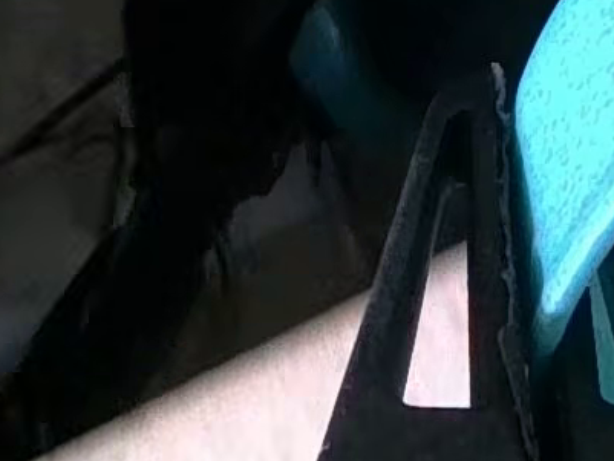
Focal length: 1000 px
Q1. camera to the surface at (363, 205) distance pls
Give it in centimeters.
A1. 25.3 cm.

Q2. Tell me how far into the scene the surface at (58, 452) sits, measured from the camera. Give it in centimeters.
A2. 26.0 cm.

Q3. what depth is the surface at (452, 29) at
Give it in centimeters.
A3. 24.4 cm.

Q4. Quick check: how far is the surface at (78, 232) from the surface at (25, 141)? Give it in centimeters.
A4. 2.5 cm.

Q5. Estimate depth: the surface at (297, 34). Give it in centimeters.
A5. 23.9 cm.

Q6. Find the distance between the surface at (25, 141) and the camera. Give it in centimeters.
A6. 23.5 cm.

Q7. What's the range from the camera to the surface at (78, 232)? Give it in centimeters.
A7. 24.3 cm.

